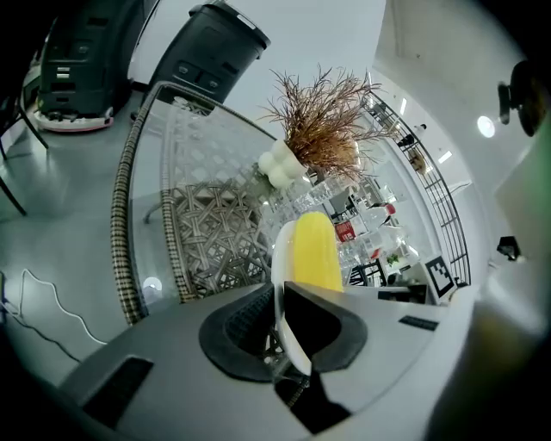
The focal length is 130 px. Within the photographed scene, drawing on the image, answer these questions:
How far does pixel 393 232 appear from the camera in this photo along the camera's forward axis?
24.4 centimetres

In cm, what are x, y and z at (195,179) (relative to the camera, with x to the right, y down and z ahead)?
(-11.2, -5.5, 15.9)

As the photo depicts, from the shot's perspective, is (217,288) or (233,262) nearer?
(217,288)

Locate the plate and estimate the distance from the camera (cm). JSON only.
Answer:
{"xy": [280, 259], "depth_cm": 11.5}

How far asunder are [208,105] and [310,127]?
0.927 ft

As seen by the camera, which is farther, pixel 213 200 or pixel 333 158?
pixel 333 158

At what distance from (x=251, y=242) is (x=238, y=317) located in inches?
5.19

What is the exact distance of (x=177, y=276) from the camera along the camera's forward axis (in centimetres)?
9.8

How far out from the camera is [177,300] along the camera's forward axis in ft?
0.289

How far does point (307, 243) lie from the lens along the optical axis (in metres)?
0.131

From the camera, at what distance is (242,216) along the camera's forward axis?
0.648 ft

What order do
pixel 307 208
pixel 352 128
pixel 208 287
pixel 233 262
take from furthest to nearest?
pixel 307 208
pixel 352 128
pixel 233 262
pixel 208 287

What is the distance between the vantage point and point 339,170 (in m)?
0.239

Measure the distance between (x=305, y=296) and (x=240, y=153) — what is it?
29.5 cm

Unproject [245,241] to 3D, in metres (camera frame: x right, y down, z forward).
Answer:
(-0.045, 0.032, 0.182)

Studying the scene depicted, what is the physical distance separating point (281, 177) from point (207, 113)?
0.242 meters

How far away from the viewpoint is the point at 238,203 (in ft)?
0.668

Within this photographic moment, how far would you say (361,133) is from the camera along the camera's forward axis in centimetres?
18.5
